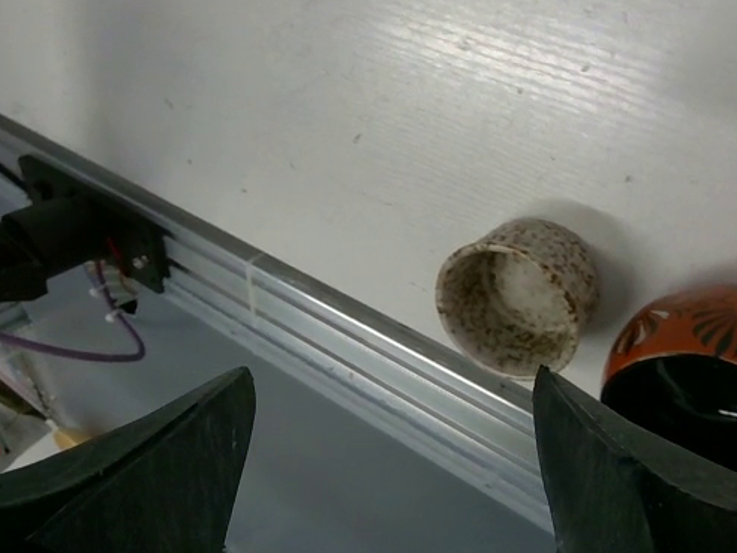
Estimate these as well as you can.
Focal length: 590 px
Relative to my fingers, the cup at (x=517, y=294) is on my right.
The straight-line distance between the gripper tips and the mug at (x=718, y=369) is 125 millimeters.
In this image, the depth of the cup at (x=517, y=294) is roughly 300 millimeters.
